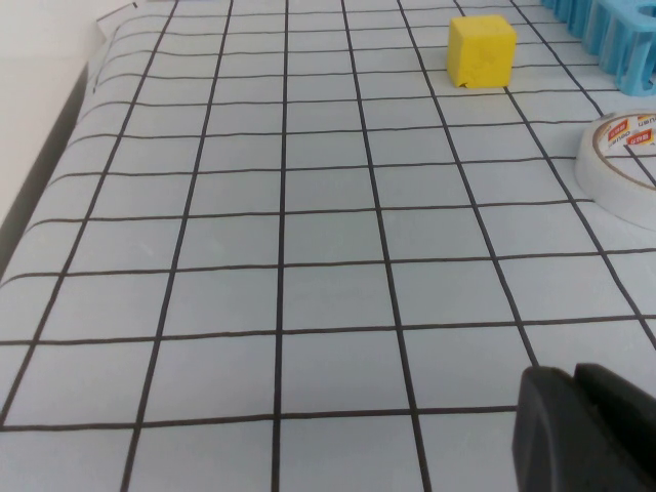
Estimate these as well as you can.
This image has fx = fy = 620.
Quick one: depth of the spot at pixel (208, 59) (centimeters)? 48.2
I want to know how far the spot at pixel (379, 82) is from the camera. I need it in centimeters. 44.8
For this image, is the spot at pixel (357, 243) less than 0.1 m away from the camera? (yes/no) No
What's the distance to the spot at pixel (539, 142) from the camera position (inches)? 14.8
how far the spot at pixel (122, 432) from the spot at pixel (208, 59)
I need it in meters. 0.335
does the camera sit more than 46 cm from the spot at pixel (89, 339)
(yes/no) No
